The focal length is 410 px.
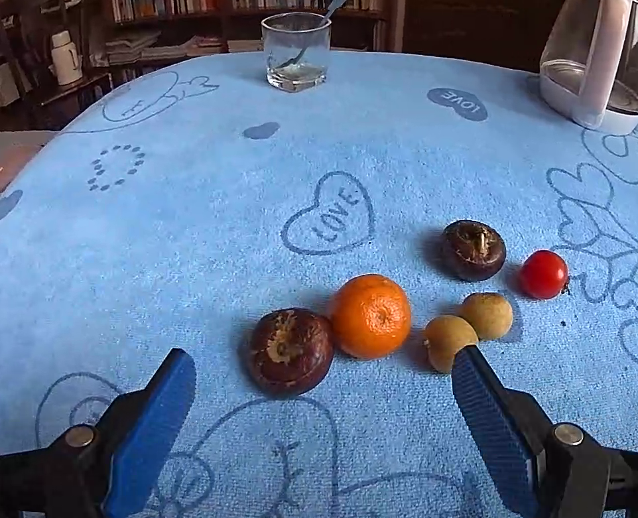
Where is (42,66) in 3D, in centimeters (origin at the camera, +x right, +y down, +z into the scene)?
(-140.1, -95.1, 153.9)

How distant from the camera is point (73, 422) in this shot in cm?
16.2

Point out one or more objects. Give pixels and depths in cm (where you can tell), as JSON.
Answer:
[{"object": "cherry tomato", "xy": [544, 274], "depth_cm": 20.7}, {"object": "clear kettle", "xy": [600, 52]}, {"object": "spoon", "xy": [339, 3], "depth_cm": 34.3}, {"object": "tangerine", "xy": [371, 316], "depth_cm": 17.9}]

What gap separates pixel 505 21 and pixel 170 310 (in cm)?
205.8

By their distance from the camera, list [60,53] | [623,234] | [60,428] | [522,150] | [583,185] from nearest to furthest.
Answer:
[60,428]
[623,234]
[583,185]
[522,150]
[60,53]

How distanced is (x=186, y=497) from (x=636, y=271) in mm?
306

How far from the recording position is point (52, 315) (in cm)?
20.4

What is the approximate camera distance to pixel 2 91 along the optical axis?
218.6 centimetres

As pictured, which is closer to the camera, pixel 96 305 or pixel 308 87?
pixel 96 305

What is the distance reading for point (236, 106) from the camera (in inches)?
15.12

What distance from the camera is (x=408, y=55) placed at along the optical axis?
0.495 m

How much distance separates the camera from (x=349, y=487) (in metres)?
0.151

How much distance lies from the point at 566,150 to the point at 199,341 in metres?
0.359

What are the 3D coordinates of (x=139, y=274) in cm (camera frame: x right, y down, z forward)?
(-10.8, 1.0, 23.0)

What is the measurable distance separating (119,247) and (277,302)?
114 millimetres

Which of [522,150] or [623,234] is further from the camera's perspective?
[522,150]

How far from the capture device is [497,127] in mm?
360

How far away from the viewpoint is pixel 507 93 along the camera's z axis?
0.426 m
